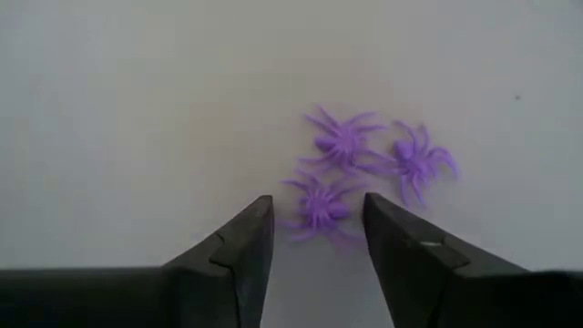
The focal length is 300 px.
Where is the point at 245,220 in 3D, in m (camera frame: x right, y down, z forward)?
(-0.012, 0.016, 0.082)

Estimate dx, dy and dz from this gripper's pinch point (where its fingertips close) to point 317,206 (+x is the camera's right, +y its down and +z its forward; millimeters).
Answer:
(-1, -3, -2)

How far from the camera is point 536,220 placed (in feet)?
0.332

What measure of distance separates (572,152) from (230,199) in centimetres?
12.5

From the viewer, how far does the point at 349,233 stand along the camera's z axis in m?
0.104

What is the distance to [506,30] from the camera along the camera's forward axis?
117 millimetres

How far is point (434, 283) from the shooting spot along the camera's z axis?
6.4 cm

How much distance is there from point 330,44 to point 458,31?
0.052 meters

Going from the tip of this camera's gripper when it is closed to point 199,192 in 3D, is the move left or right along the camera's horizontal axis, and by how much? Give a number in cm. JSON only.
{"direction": "left", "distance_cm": 4.5}

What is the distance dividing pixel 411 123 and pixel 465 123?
0.020m

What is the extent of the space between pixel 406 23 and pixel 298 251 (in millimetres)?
101

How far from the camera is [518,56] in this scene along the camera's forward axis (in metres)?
0.115

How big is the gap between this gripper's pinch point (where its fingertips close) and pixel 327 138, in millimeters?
28

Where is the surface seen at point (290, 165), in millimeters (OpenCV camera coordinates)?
(0, 1, 111)

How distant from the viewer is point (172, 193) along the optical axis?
112 millimetres

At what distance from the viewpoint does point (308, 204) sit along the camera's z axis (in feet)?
0.352

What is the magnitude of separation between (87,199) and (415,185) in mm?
124

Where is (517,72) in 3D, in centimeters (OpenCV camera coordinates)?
(8.8, -3.5, 11.3)

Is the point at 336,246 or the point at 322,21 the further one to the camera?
the point at 322,21

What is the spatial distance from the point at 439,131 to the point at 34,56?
175 mm

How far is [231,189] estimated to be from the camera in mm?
111

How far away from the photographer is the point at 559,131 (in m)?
0.107

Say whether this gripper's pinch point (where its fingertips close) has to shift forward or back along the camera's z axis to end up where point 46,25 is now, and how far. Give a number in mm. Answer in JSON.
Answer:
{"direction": "forward", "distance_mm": 25}
